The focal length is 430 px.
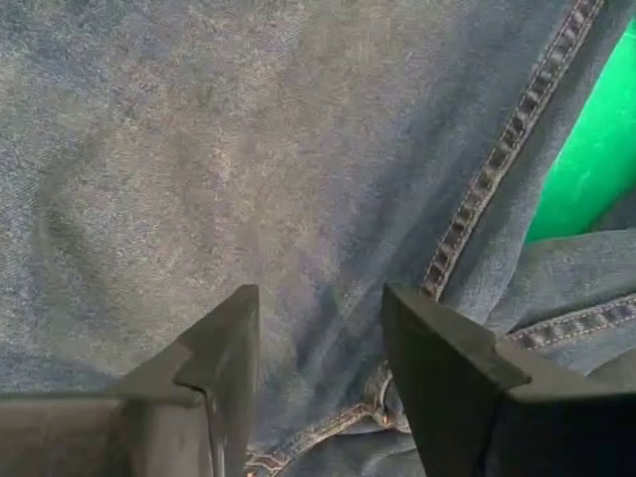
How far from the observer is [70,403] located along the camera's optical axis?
3.3 cm

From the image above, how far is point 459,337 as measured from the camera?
77 millimetres

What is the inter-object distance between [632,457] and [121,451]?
0.046m

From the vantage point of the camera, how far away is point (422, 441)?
0.282ft

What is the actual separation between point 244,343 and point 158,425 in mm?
40

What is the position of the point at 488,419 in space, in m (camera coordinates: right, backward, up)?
(0.024, -0.064, -0.026)

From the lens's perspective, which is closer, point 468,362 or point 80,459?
point 80,459

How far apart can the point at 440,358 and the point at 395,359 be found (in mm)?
22

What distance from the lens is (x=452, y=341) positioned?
7.5 centimetres

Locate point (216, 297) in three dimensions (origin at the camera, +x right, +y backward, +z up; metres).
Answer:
(-0.040, -0.166, -0.023)

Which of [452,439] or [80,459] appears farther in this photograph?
[452,439]

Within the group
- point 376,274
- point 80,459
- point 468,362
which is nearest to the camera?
point 80,459

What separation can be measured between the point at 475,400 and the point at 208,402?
0.130 feet

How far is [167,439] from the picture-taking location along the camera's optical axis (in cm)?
4.4

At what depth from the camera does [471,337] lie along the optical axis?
0.078m

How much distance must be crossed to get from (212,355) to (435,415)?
42 mm

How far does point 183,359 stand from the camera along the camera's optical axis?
0.066 meters

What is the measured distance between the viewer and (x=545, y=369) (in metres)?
0.068

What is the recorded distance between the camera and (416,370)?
87 mm

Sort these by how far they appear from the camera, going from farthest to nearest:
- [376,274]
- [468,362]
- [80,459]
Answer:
[376,274] → [468,362] → [80,459]

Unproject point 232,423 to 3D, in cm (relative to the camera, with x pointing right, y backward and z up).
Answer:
(-1.5, -7.5, -3.3)

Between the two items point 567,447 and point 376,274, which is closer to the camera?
point 567,447
